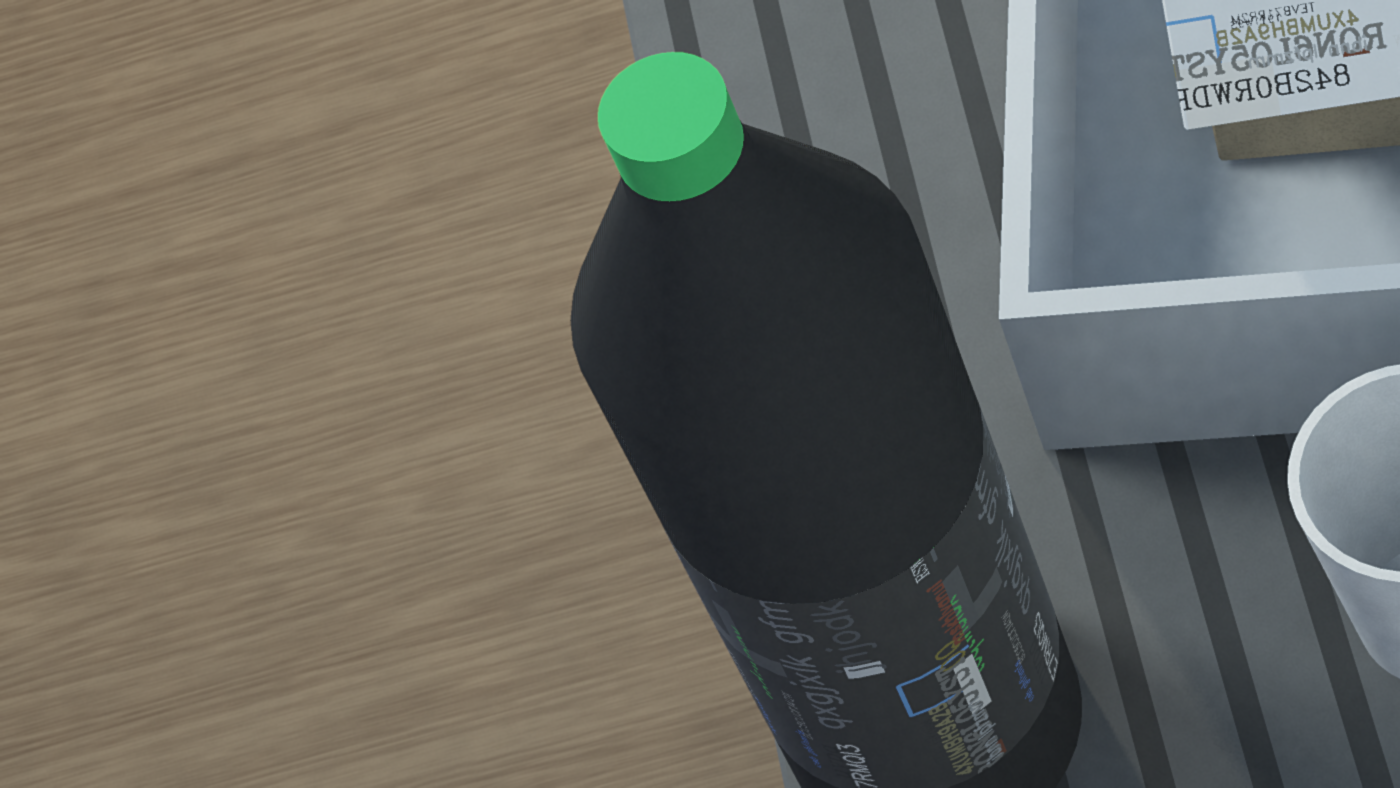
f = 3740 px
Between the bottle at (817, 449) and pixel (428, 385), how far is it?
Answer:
Around 1081 mm
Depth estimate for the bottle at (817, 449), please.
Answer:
Around 887 mm
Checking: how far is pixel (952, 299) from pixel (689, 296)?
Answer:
Around 319 mm
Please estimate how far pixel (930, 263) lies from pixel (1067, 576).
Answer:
Around 124 mm
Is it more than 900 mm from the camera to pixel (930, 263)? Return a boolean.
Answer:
True
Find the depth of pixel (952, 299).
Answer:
Around 1171 mm
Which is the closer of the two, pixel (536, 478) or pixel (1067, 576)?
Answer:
Pixel (1067, 576)
